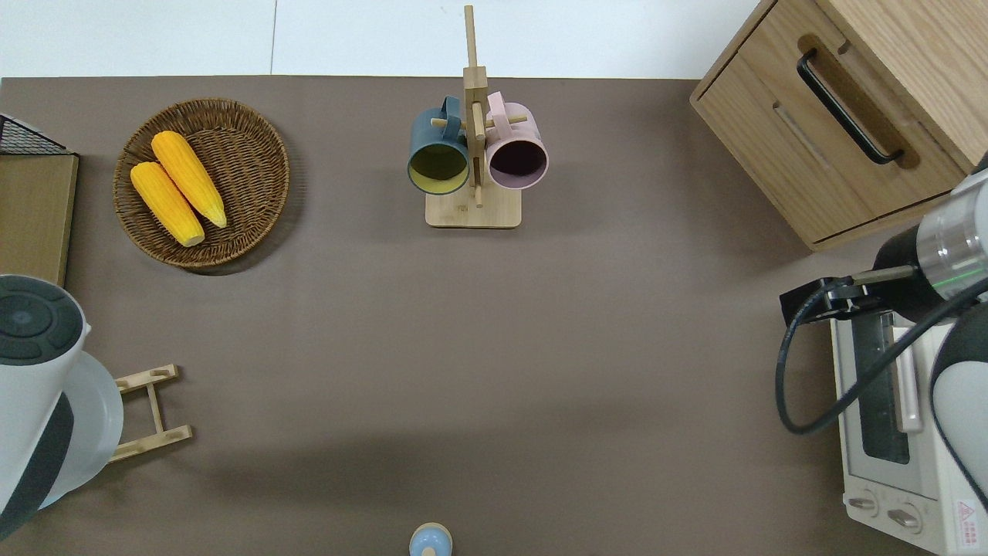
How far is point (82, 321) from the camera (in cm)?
37.7
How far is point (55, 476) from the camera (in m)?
0.37
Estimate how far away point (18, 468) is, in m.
0.34
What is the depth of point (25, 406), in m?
0.35
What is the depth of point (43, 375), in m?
0.35
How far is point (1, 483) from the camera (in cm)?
33.5
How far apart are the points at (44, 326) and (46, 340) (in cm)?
1.1
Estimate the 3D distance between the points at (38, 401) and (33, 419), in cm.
1.2
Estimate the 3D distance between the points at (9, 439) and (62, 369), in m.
0.05
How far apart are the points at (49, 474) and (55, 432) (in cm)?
2.8
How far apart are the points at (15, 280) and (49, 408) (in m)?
0.09
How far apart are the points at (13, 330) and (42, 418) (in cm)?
6.6
